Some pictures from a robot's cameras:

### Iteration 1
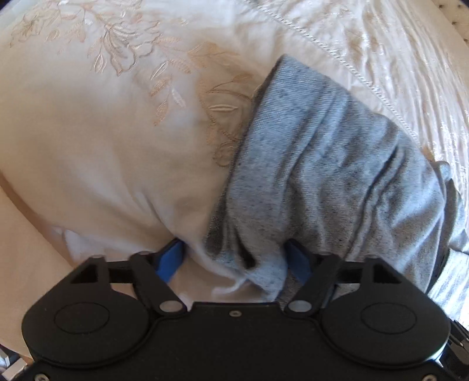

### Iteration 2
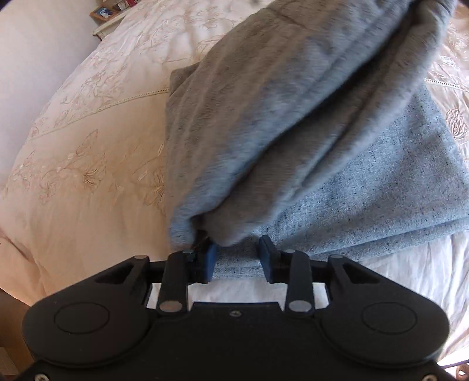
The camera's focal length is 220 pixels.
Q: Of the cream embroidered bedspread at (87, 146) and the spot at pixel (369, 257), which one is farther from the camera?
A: cream embroidered bedspread at (87, 146)
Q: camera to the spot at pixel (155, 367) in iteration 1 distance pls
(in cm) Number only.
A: 3.5
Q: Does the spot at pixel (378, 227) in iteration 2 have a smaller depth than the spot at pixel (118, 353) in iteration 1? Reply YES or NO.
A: NO
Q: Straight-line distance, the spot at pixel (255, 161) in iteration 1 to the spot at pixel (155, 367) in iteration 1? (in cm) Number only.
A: 11.3
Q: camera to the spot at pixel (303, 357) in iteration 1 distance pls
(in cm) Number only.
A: 3.9
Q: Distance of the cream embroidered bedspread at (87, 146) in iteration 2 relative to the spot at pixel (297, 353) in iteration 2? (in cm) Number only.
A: 35.3
